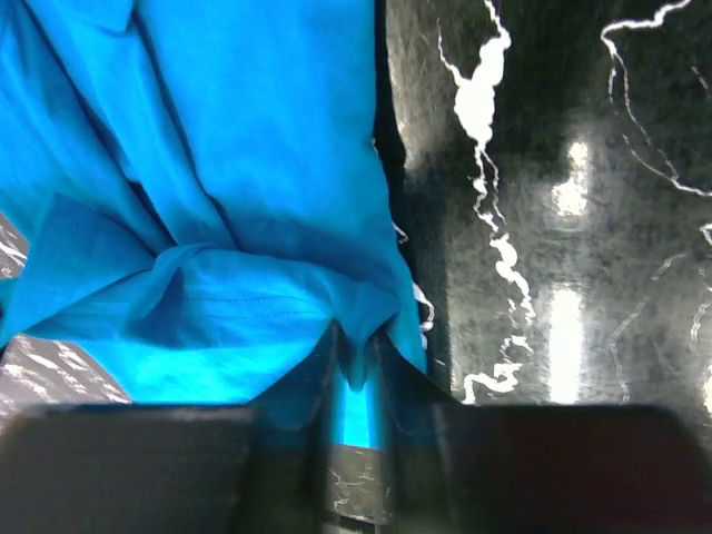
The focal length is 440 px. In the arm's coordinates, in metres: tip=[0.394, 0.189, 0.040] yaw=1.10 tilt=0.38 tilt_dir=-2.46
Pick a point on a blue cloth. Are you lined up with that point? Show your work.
Blue cloth: at (194, 189)
Spot straight below the gripper: (355, 328)
Gap right in the picture ≈ -0.064 m
Gap up in the picture ≈ 0.035 m
Picture right, in the arm's axes = (cos(yaw), sin(yaw)) = (cos(1.10), sin(1.10)) = (0.454, 0.891)
Picture up, in the arm's axes = (-sin(yaw), cos(yaw)) = (-0.891, 0.454)
Move = gap right × picture right + gap up × picture up = -0.064 × (0.454, 0.891) + 0.035 × (-0.891, 0.454) = (-0.060, -0.041) m
Target = tip + move = (0.394, 0.189) + (-0.060, -0.041) = (0.334, 0.148) m
Length of the move = √((-0.060)² + (-0.041)²) = 0.073 m
Lined up (within 0.02 m)? 0.073 ≥ 0.02, so no
